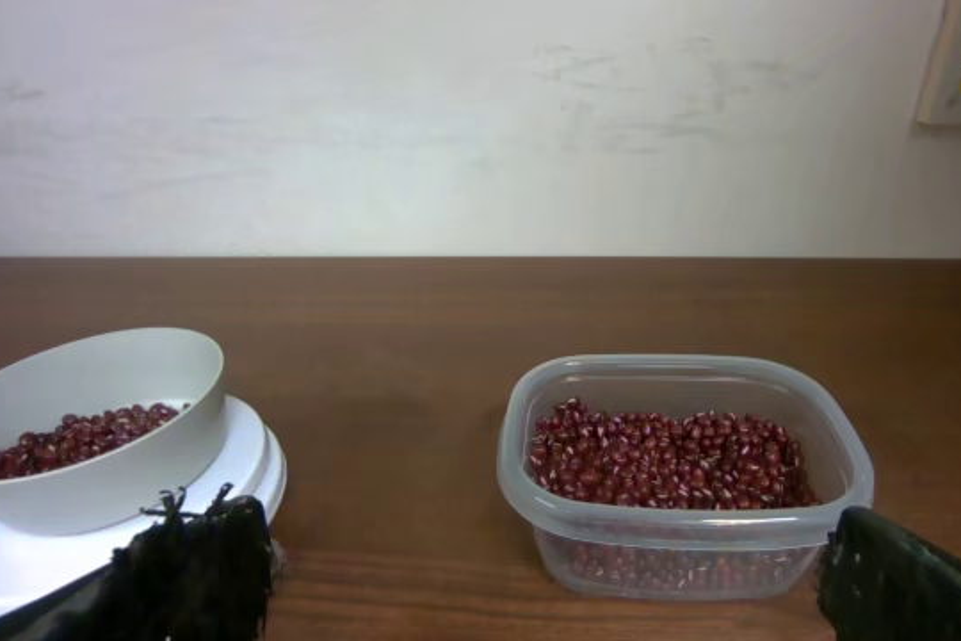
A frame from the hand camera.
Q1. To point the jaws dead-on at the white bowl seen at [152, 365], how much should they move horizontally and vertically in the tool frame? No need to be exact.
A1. 23 cm to the left, 9 cm down

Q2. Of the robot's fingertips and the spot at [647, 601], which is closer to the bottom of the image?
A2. the spot at [647, 601]

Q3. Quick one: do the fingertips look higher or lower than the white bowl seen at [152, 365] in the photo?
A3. lower

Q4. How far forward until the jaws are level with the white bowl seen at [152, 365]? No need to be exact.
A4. 21 cm

